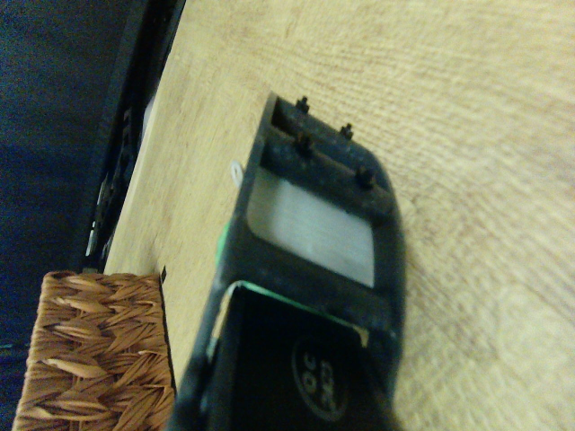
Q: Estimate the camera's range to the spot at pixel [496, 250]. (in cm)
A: Around 6.3 cm.
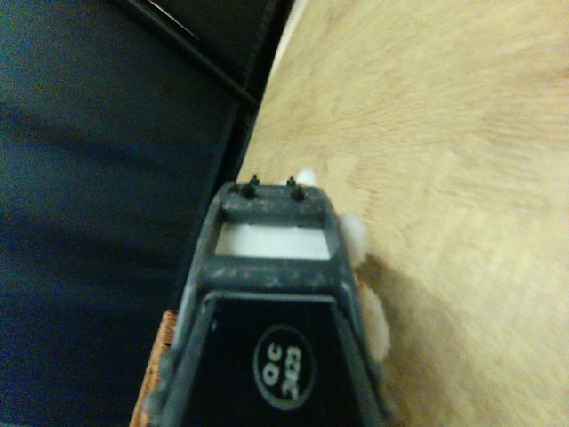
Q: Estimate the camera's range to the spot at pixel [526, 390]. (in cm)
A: Around 5.9 cm.
